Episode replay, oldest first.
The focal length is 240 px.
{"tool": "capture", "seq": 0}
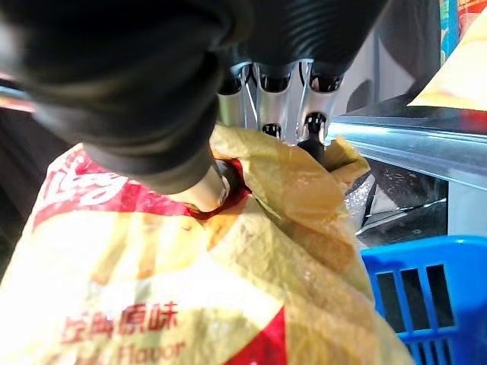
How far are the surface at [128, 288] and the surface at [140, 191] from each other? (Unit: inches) It comes to 1.6 in.
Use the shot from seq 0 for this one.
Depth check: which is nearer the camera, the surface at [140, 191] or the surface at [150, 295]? The surface at [150, 295], I think.
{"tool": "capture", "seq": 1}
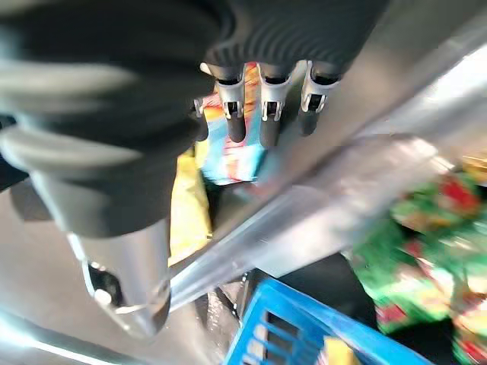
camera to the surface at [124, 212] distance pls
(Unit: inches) The depth is 2.6 in.
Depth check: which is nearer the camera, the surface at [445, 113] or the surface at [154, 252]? Should be the surface at [154, 252].
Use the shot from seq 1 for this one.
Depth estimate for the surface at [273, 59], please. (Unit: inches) Close to 2.9 in.
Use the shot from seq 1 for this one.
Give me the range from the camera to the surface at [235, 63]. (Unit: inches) The depth is 3.0 in.
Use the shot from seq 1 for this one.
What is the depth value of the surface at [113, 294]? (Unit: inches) About 3.5 in.
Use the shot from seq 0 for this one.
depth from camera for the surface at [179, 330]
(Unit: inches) 3.2 in or so.
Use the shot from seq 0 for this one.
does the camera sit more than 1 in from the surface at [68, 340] Yes
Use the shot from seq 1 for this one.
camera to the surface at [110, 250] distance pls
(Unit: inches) Approximately 3.0 in.
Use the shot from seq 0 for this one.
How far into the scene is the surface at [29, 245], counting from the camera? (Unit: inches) I'd estimate 4.2 in.
